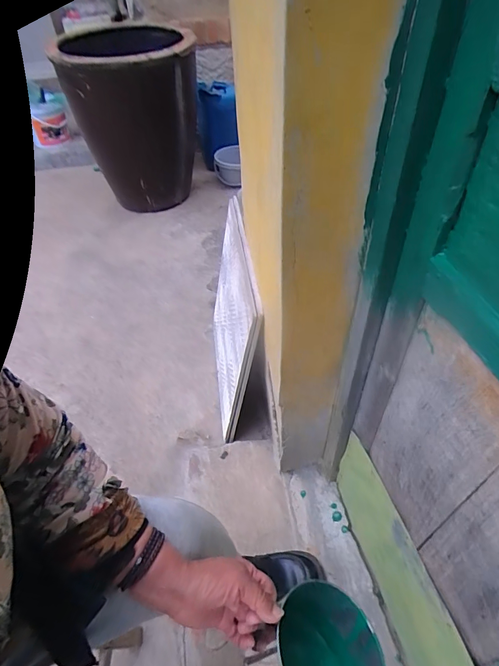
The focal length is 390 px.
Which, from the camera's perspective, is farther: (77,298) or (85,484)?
(77,298)

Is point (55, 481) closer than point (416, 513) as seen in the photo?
Yes

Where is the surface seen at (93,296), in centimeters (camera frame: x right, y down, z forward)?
(-60.4, -14.1, 150.1)

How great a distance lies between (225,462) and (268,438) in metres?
0.146

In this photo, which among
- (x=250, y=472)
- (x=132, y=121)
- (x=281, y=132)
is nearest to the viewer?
(x=281, y=132)

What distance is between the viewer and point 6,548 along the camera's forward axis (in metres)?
0.298

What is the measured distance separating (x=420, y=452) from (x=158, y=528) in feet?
1.116

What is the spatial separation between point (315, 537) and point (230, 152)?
1667mm

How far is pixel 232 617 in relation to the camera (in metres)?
0.443

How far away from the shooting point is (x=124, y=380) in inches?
48.63

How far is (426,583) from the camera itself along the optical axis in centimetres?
56.1

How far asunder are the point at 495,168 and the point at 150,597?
0.509 meters

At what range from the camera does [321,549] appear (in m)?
0.804

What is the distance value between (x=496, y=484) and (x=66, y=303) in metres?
1.454

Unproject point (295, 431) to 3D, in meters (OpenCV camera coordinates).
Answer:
(0.093, 0.196, 0.771)

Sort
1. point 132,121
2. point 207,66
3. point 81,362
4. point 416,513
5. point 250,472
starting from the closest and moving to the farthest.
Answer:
point 416,513
point 250,472
point 81,362
point 132,121
point 207,66

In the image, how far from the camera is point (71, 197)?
1.887 meters

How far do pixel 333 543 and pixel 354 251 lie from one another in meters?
0.628

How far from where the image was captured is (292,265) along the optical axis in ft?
1.591

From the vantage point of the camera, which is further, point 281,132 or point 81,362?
point 81,362

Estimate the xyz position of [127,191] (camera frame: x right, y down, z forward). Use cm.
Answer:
(-54.3, -62.9, 172.0)

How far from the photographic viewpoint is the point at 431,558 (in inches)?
21.01

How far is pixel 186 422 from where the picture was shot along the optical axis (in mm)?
1128
